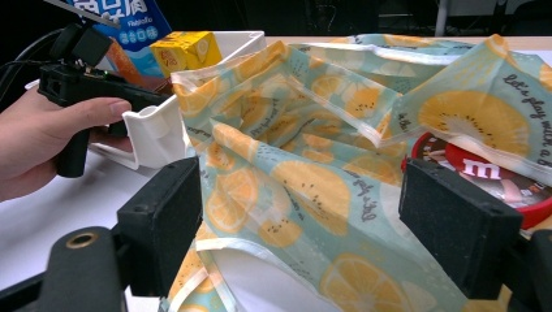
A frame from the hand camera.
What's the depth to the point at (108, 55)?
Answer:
Approximately 42.9 cm.
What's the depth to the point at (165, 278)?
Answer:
Approximately 6.9 cm.
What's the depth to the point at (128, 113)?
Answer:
Approximately 25.2 cm.
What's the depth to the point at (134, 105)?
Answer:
Approximately 26.4 cm.
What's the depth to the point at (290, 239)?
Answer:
Approximately 16.6 cm.
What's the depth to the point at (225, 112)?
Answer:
Approximately 21.9 cm.
